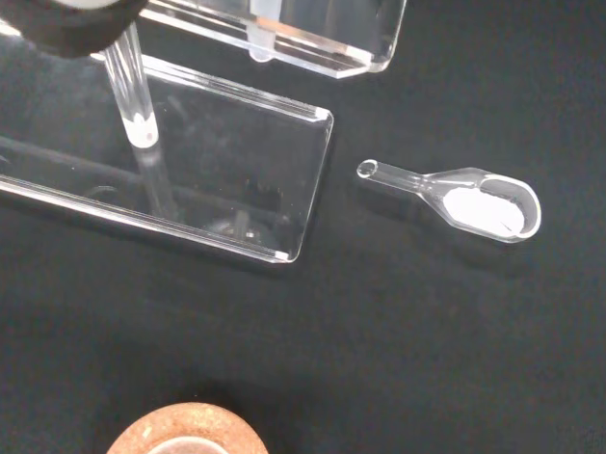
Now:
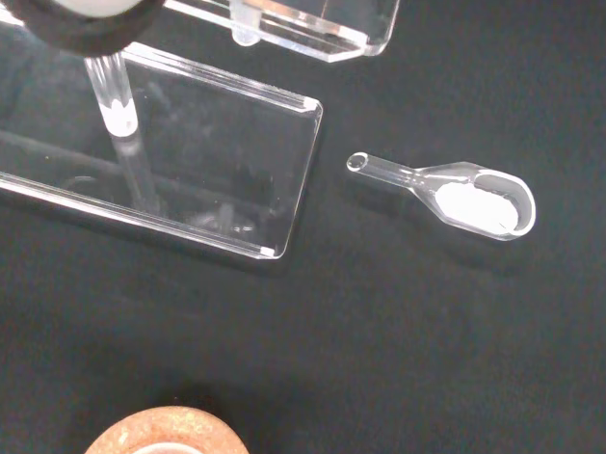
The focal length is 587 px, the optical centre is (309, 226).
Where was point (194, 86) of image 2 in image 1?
[210, 99]
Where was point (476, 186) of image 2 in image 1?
[482, 191]
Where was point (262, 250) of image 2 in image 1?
[276, 254]
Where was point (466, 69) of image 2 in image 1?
[472, 78]
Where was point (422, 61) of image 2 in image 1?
[429, 70]
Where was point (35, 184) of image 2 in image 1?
[61, 194]
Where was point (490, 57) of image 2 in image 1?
[495, 66]
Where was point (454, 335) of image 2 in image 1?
[462, 335]
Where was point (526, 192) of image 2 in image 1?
[532, 196]
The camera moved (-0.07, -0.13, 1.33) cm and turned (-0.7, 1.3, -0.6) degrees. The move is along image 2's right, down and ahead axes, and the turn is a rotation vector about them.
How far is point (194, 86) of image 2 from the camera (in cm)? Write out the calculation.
Same point in image 1: (210, 99)
Lens distortion: small
With the camera's turn undone = (210, 99) rotated by (0.7, -1.3, 0.6) degrees = (197, 90)
Parallax in y = 90 - 86 = 4 px, too small to triangulate
Depth by eye ≈ 32.1 cm
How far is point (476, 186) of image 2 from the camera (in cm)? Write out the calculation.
Same point in image 1: (482, 191)
Lens distortion: small
With the camera's turn undone = (482, 191) rotated by (0.7, -1.3, 0.6) degrees = (468, 186)
Parallax in x = 468 - 476 = -8 px, too small to triangulate
Depth by eye ≈ 31.9 cm
